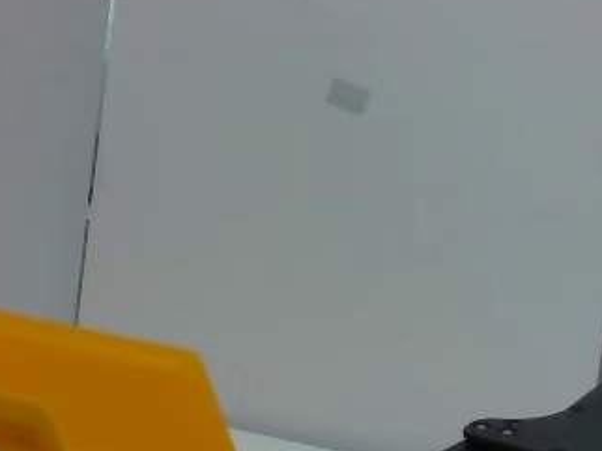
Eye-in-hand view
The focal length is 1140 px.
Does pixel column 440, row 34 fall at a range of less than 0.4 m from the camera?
no
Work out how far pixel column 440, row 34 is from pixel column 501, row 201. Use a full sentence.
A string stretched from pixel column 440, row 34 to pixel column 501, row 201 would measure 0.125 m.
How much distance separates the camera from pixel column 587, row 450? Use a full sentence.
From where the picture was taken, pixel column 587, row 450 is about 0.386 m away.
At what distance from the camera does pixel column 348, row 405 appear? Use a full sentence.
Looking through the camera, pixel column 348, row 405 is about 0.849 m away.
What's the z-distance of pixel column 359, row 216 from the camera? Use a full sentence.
The camera depth at pixel column 359, row 216 is 0.840 m.
